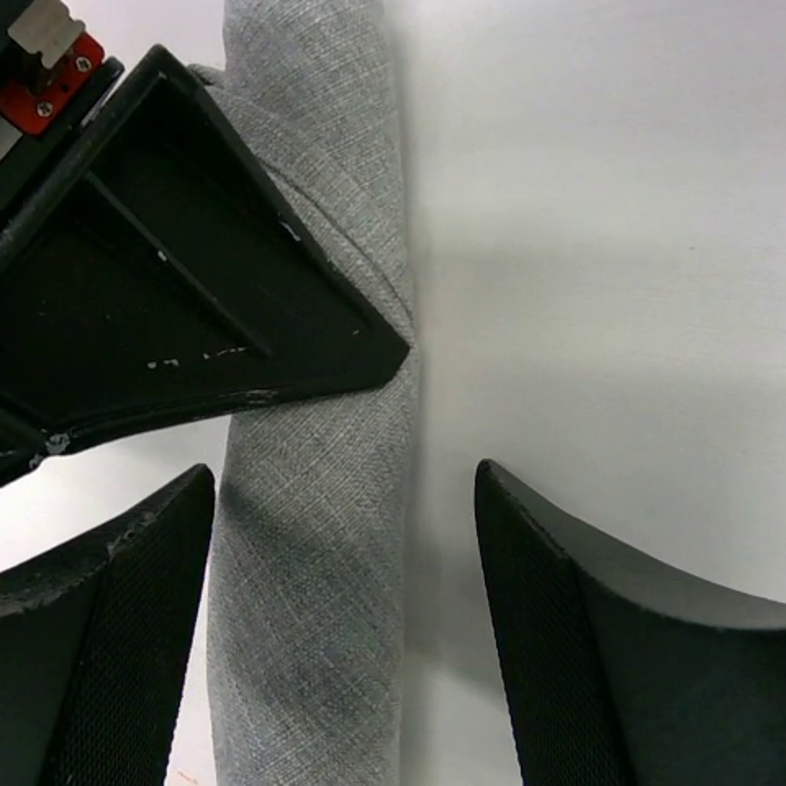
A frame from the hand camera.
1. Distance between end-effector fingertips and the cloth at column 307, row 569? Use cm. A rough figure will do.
around 2 cm
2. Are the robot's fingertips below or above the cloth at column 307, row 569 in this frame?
above
